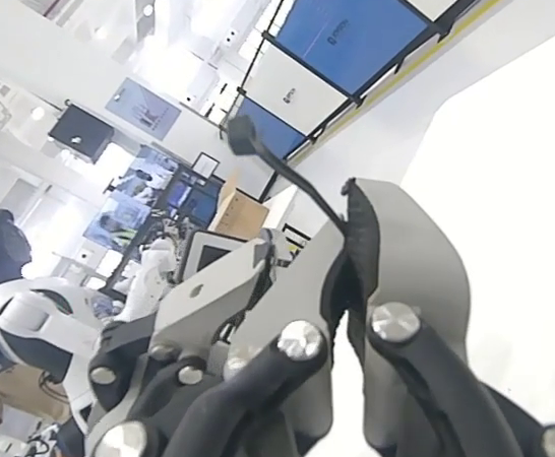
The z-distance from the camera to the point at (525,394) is twenty-eight centimetres.
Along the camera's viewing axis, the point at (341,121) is four hundred twenty centimetres out.
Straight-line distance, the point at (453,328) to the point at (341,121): four hundred twenty-eight centimetres.
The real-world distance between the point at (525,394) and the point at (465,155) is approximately thirty-two centimetres.
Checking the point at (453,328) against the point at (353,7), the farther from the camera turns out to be the point at (353,7).
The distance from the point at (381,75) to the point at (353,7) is sixty-three centimetres.
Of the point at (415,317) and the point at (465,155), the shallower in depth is the point at (415,317).
